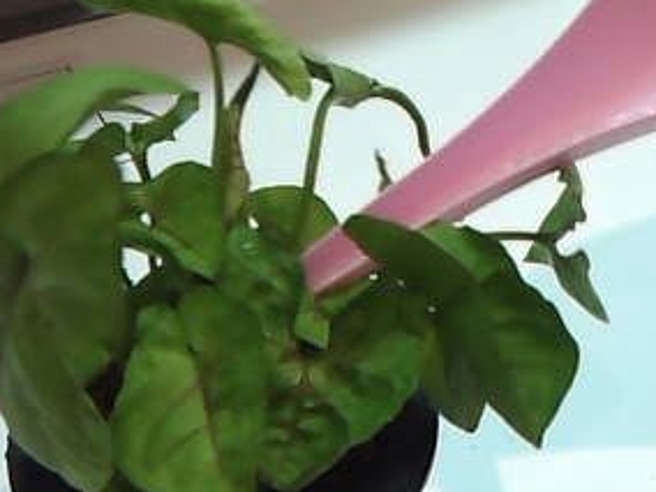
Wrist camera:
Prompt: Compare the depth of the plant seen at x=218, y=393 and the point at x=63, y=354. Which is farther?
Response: The plant seen at x=218, y=393.

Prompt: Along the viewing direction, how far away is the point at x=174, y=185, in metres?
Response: 0.286 metres.

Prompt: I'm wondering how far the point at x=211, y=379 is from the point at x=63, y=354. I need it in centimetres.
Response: 4.7 centimetres.

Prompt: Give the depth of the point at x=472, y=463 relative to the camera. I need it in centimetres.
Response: 47.0 centimetres.

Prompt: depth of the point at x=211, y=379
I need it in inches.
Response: 9.5 inches.

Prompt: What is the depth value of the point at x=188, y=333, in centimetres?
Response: 25.1 centimetres.

